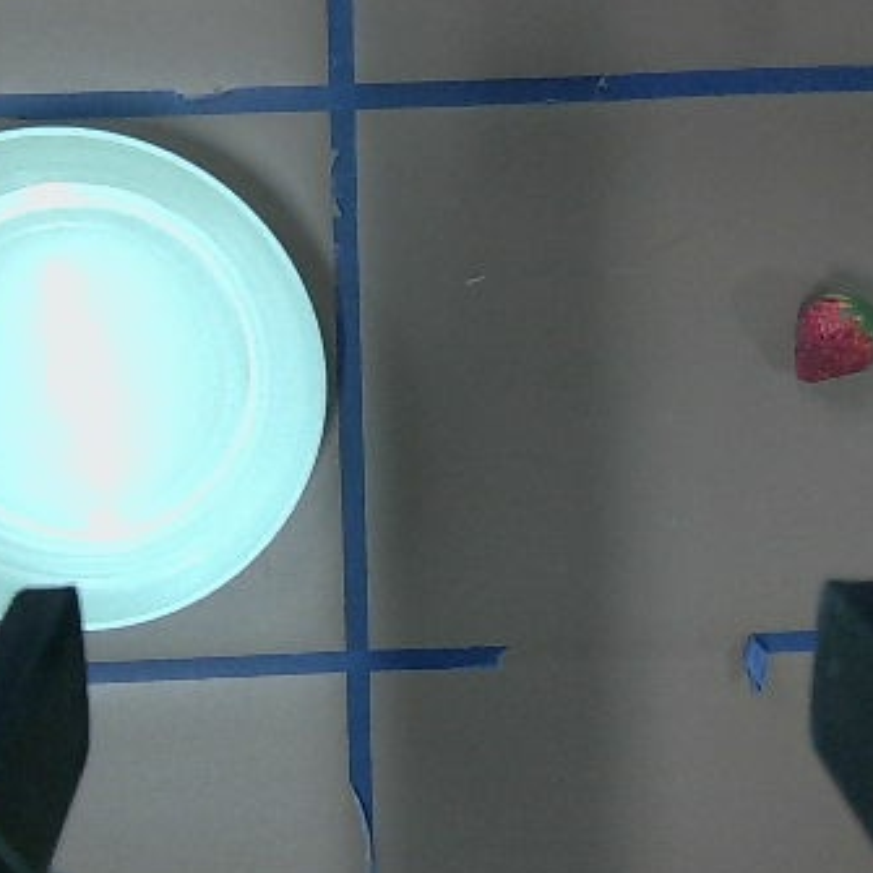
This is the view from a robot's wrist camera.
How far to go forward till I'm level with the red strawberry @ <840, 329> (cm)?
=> About 30.8 centimeters
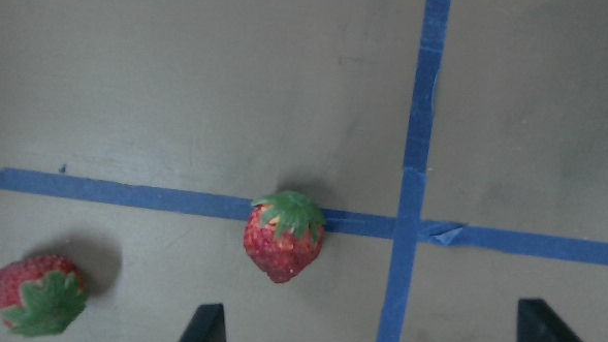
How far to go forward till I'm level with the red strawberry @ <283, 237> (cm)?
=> About 1.9 centimeters
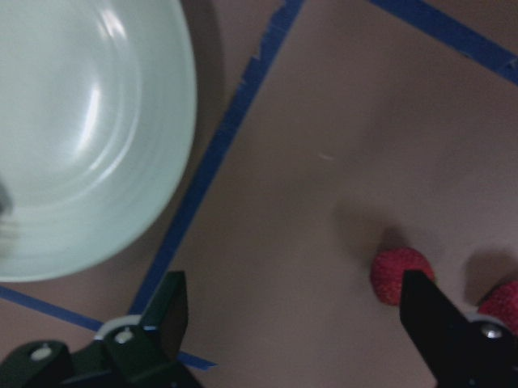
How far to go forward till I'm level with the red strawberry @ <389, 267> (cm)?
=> About 2.7 centimeters
